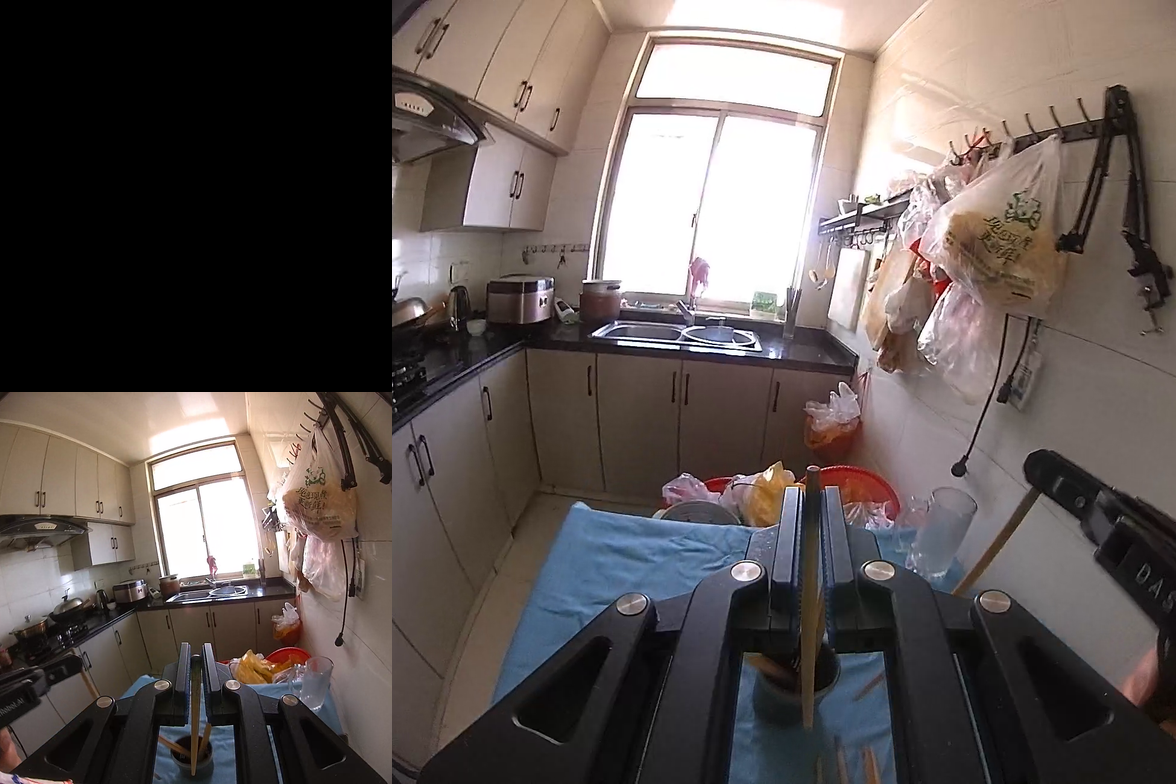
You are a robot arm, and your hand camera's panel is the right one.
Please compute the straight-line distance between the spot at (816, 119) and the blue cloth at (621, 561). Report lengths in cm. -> About 222.1 cm.
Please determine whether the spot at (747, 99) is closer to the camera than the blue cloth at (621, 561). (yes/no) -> No.
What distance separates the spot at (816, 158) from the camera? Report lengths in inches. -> About 69.2 in.
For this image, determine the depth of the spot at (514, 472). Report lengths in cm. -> About 125.7 cm.
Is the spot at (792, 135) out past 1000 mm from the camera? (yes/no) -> Yes.
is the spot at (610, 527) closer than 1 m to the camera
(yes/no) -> Yes.
